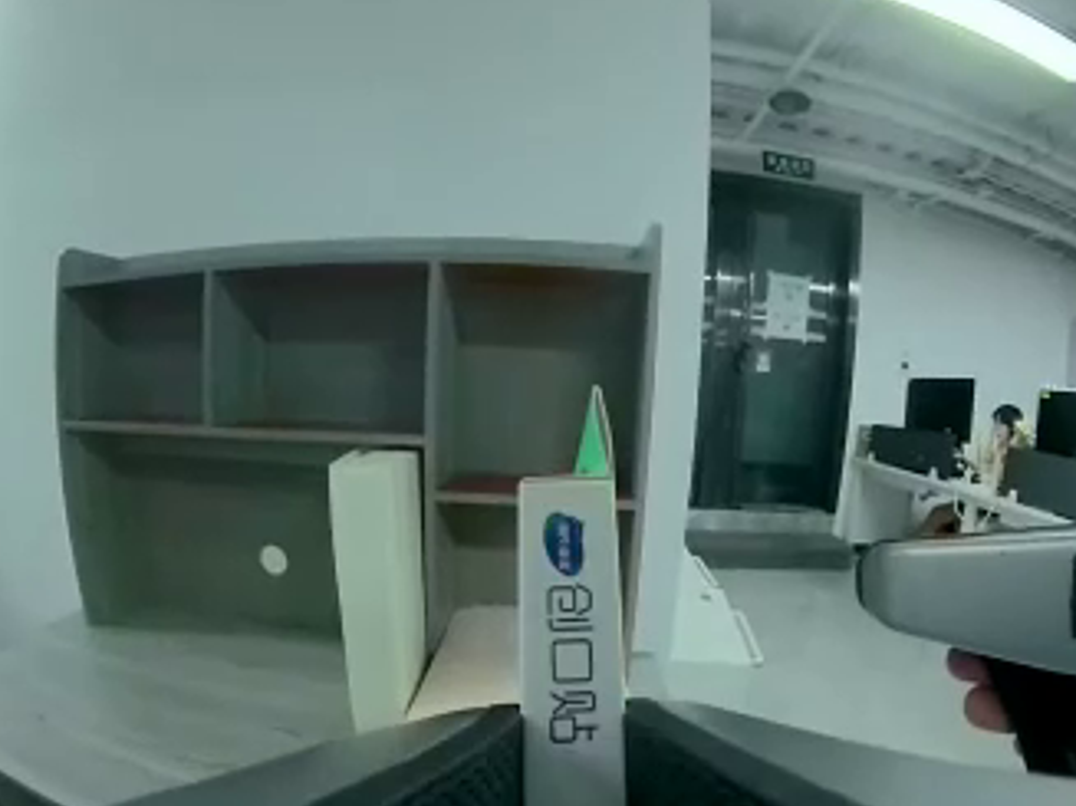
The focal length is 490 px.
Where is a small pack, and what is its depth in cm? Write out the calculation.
Location: (570, 653)
Edges: (523, 690), (625, 687)
Apparent size = √((625 - 523)² + (690 - 687)²) = 102 px
Actual size ≈ 2.3 cm
Depth = focal length × actual size / apparent size = 490 × 2.3 / 102 = 11.0 cm
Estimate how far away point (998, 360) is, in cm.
338.2
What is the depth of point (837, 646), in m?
2.21
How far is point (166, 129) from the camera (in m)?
0.58
